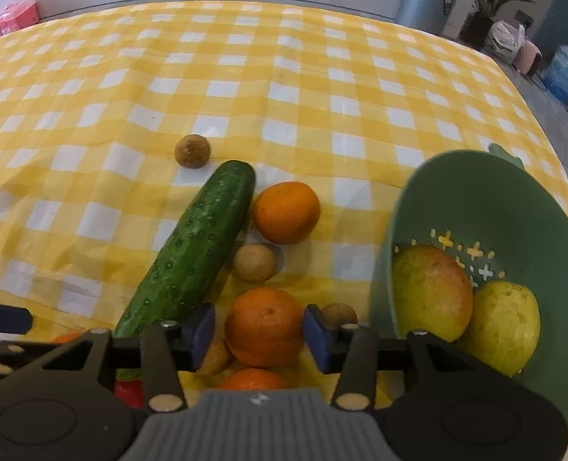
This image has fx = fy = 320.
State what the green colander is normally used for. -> It is normally used for rinsing and draining food.
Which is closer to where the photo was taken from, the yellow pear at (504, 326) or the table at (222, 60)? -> The yellow pear
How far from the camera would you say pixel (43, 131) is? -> 25 centimetres
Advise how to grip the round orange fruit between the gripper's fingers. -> Gently, around its sides, without squeezing hard.
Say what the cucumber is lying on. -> The cucumber is lying on a yellow and white checked tablecloth.
